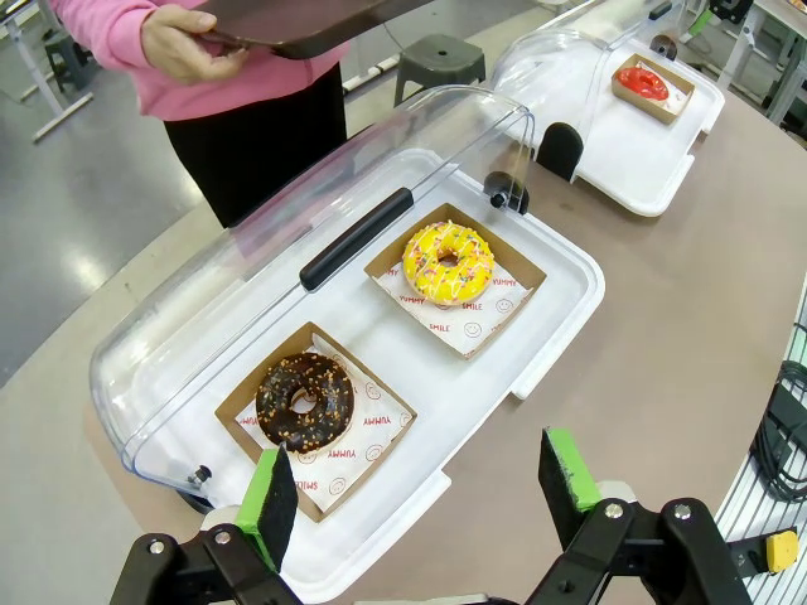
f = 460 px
> Would you say the yellow donut located at (444, 284) is wider than 5.7 inches?
no
> How far is the chocolate donut located at (307, 431) from me, looking through this camera (inches)?
about 15.1 inches
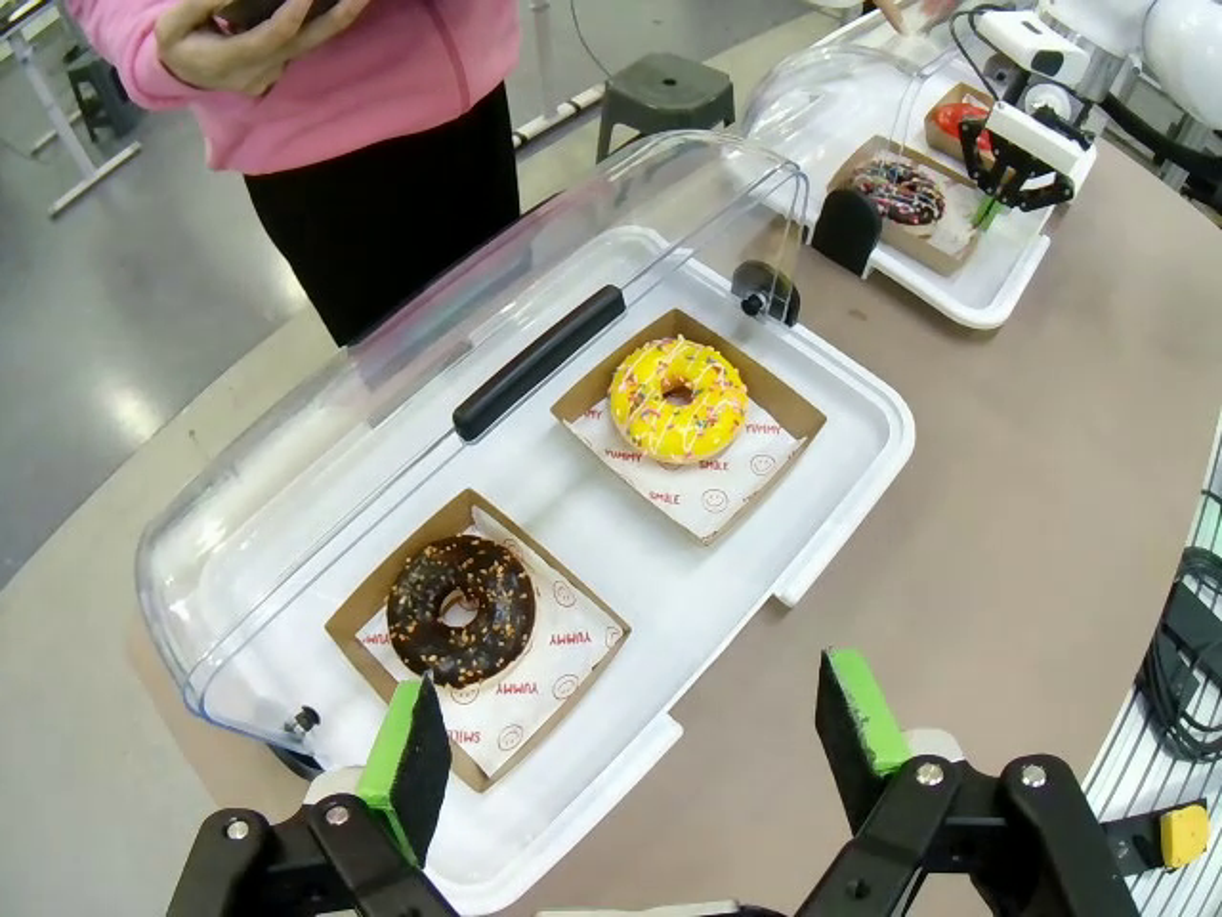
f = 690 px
> How far is the yellow donut located at (676, 434) from me, looking through this camera (inches)?
about 17.7 inches
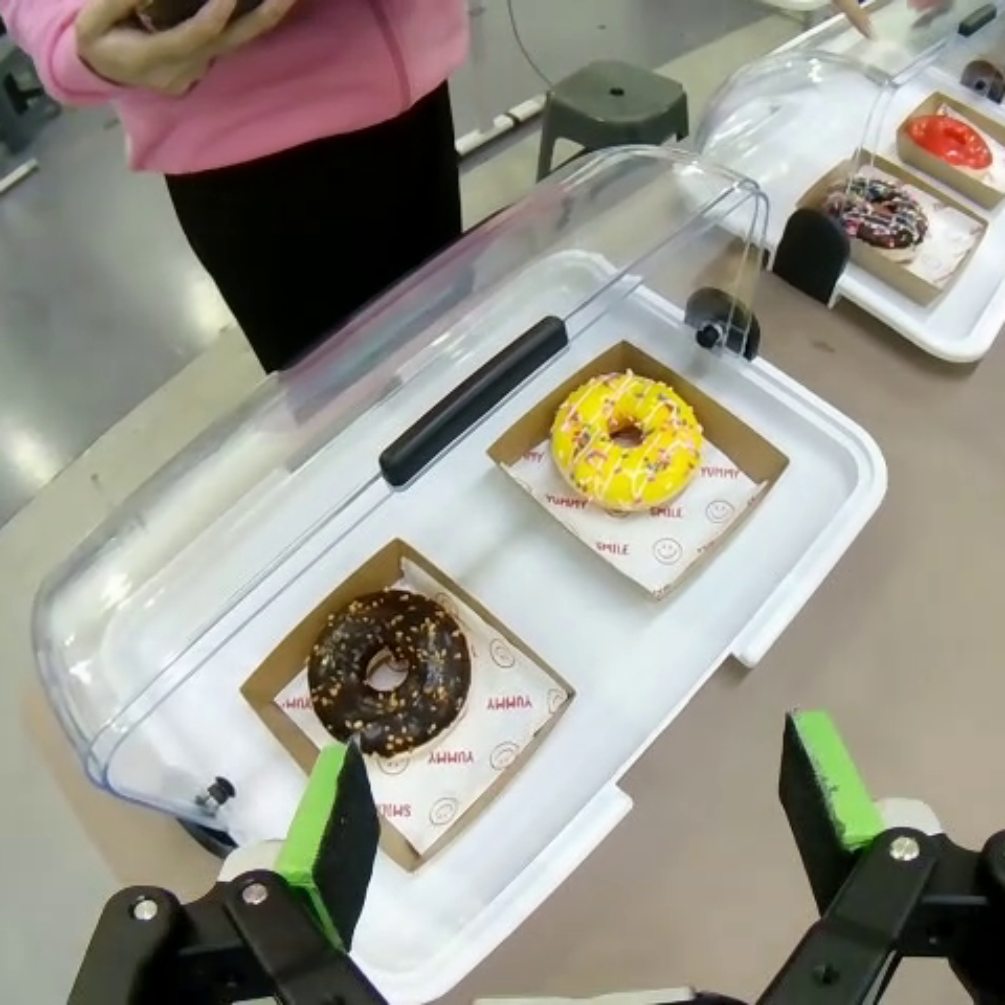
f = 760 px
> How far is the yellow donut located at (627, 440) from me, looking through this camera (inches)?
about 18.7 inches
